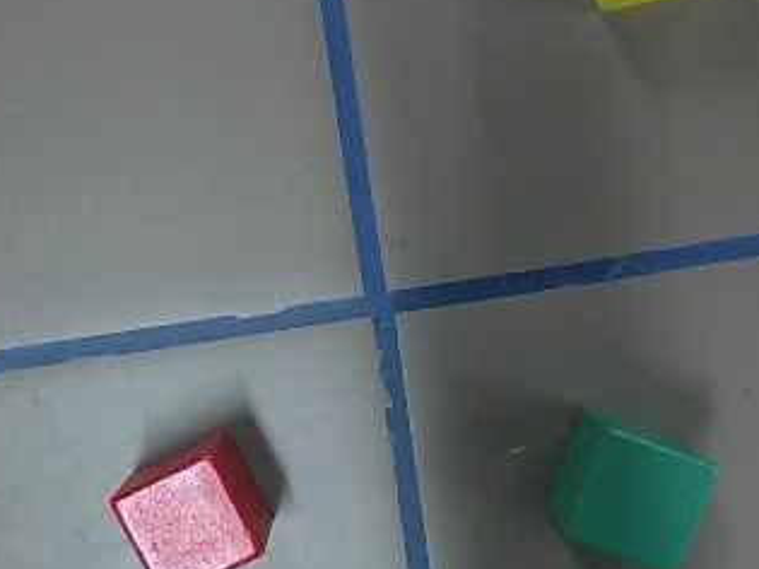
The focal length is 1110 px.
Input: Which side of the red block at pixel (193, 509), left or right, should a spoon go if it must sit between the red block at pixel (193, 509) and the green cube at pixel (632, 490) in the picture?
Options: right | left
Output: right
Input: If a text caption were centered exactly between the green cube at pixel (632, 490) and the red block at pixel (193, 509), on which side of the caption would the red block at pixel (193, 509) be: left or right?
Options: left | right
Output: left
